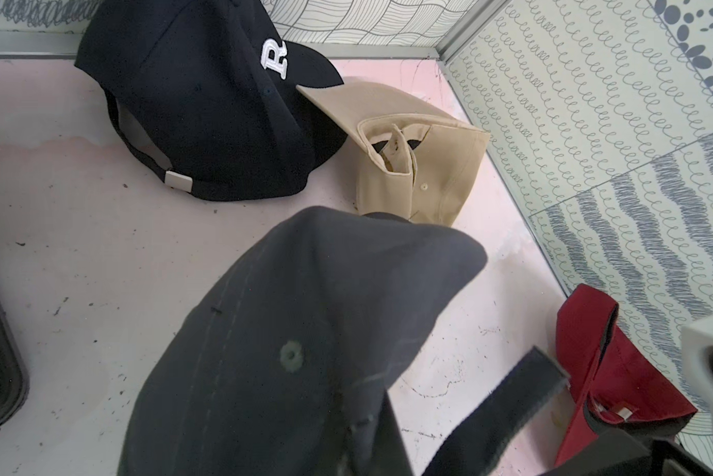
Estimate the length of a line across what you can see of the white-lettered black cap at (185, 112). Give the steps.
True size ~ 16.8 cm
Edge pixels: (138, 160), (273, 24)
Apparent size = sqrt((273 - 138)**2 + (160 - 24)**2) = 192 px
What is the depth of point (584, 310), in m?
0.412
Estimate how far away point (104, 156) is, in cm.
26.4
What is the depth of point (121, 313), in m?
0.233
